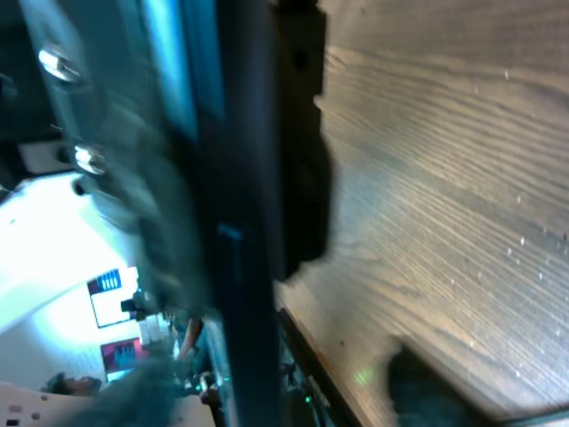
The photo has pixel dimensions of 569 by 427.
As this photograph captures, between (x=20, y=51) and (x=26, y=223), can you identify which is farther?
(x=26, y=223)

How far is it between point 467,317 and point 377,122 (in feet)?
0.510

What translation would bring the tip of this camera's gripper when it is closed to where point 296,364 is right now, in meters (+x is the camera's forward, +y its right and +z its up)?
(0.397, 0.014, -0.159)

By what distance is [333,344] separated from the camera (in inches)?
17.02

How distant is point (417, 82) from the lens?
0.255 m

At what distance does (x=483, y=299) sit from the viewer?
0.764ft

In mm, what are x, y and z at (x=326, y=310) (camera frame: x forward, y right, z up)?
(435, 48, -109)

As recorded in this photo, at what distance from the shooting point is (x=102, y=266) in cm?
21.4

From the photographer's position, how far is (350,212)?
357mm

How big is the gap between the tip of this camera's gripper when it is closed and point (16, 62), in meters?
0.105

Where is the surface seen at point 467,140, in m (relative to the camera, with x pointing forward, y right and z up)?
(0.225, 0.109, 0.043)

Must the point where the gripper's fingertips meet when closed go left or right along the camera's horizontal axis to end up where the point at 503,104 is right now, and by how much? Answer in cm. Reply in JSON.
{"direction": "right", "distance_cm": 11.5}

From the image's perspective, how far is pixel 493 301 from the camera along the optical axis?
226mm

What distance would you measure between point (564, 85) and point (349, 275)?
0.809 feet

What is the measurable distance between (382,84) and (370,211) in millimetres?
103

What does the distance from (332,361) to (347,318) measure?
8.0 cm

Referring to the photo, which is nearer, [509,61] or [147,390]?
[147,390]

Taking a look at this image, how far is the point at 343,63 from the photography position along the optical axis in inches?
13.01

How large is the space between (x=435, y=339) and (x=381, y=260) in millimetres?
76

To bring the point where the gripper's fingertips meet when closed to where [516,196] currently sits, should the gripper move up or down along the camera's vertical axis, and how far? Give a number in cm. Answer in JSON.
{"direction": "up", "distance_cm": 4.4}

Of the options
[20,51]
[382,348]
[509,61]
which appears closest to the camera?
[20,51]

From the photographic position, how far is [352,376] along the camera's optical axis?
0.403m

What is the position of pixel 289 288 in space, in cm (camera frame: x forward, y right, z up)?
(53.1, 0.8, -10.4)

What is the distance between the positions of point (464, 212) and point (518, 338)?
0.255ft

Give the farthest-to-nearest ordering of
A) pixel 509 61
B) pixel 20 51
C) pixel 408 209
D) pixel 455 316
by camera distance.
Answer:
pixel 408 209 > pixel 455 316 > pixel 509 61 > pixel 20 51

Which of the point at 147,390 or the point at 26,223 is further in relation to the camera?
the point at 26,223

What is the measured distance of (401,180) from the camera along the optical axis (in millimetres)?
285
